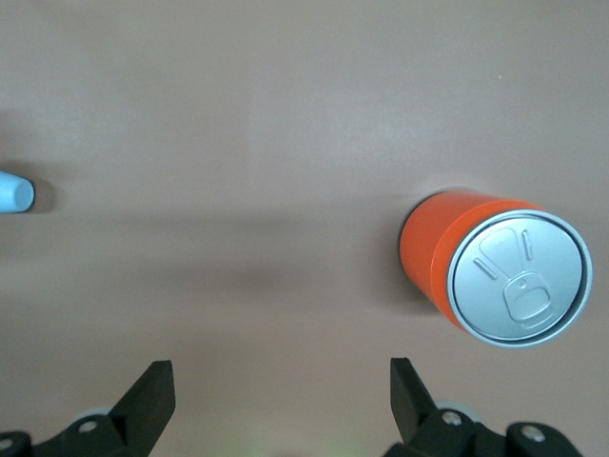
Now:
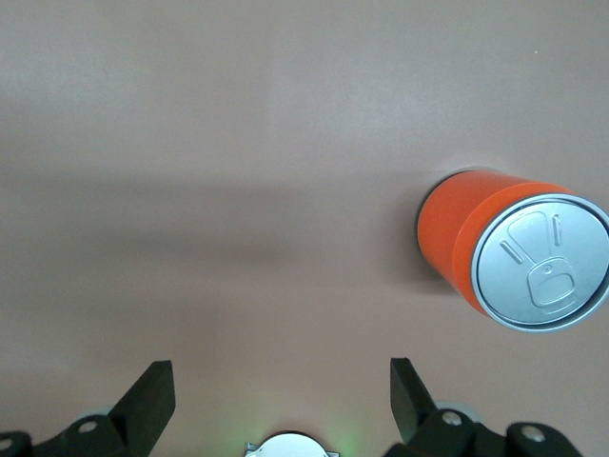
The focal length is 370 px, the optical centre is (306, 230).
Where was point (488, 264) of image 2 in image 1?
[464, 281]
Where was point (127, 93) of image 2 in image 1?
[113, 133]
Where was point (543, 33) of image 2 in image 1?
[505, 60]
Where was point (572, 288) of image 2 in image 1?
[548, 302]
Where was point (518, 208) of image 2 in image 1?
[487, 225]
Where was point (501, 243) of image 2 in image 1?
[475, 260]
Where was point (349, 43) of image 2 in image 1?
[323, 76]
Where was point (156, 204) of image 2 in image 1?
[143, 237]
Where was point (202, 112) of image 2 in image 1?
[185, 148]
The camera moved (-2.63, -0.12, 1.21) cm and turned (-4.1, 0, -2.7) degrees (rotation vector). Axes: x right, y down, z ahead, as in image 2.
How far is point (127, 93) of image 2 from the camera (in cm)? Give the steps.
Match in image 1: (113, 133)
Lens distortion: small
With the camera's turn undone = (113, 133) rotated by (4.1, 0, 2.7) degrees = (114, 95)
Disparity in x = 114 - 127 = -13 px
Pixels from centre = 114 - 306 = -192 px
Depth = (focal length * move right - pixels from centre * move ahead) / disparity = (370 * (-2.63) - (-192) * 1.21) / (-13) = (-973.1 - (-232.32)) / (-13) = -740.78 / (-13) = 57.0 cm
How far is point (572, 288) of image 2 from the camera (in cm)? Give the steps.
Match in image 1: (548, 302)
Lens distortion: small
With the camera's turn undone = (548, 302) rotated by (4.1, 0, 2.7) degrees = (542, 286)
Disparity in x = 542 - 572 = -30 px
Pixels from centre = 542 - 306 = 236 px
Depth = (focal length * move right - pixels from centre * move ahead) / disparity = (370 * (-2.63) - 236 * 1.21) / (-30) = (-973.1 - 285.56) / (-30) = -1258.66 / (-30) = 42.0 cm
